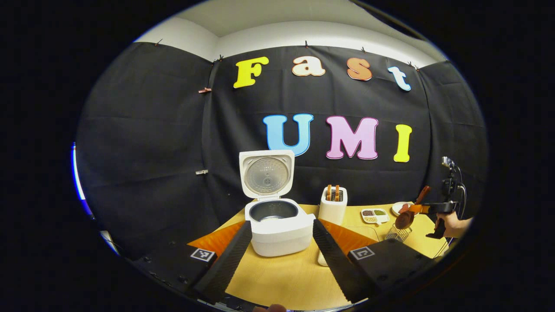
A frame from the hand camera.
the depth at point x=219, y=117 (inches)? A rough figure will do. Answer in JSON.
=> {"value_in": 38}
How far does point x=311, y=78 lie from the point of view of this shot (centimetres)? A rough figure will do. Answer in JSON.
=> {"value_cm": 77}
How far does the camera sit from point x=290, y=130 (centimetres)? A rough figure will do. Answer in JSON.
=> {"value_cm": 88}
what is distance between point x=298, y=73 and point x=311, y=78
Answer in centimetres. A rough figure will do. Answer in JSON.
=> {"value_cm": 10}
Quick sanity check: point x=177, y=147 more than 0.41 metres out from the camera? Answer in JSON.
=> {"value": true}
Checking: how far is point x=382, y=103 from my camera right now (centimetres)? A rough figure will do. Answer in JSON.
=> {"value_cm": 67}
